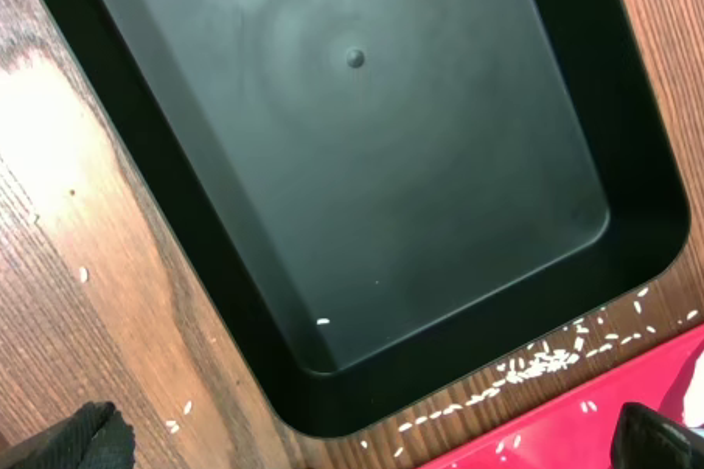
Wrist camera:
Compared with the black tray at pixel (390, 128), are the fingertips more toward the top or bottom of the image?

bottom

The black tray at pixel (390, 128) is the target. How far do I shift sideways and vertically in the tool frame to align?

0.9 centimetres right / 2.3 centimetres up

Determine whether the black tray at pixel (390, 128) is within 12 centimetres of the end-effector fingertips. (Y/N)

N

